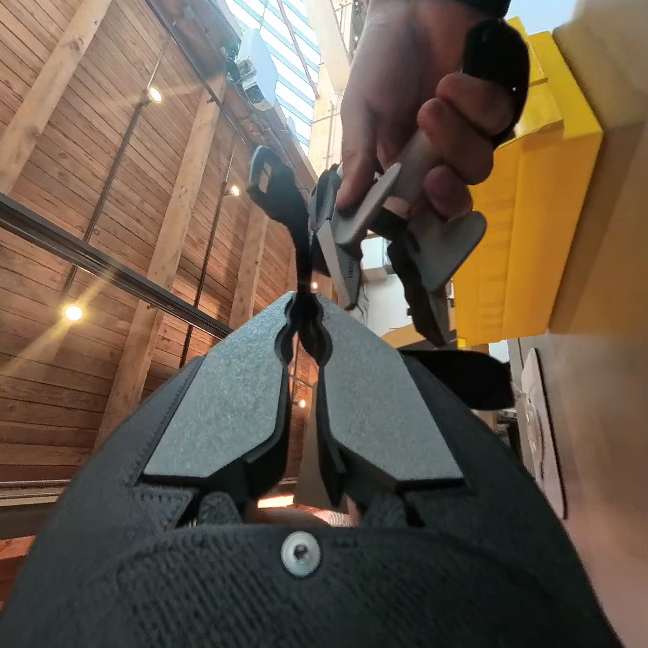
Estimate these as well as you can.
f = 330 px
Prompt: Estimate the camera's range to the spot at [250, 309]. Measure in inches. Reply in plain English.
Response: Somewhere near 157.3 inches.

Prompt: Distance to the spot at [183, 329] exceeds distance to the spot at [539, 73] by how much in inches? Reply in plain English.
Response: Estimated 122.2 inches.

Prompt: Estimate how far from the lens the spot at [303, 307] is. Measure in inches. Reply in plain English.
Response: Around 5.0 inches.

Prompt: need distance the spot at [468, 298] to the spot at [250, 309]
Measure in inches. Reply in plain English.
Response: ~148.7 inches

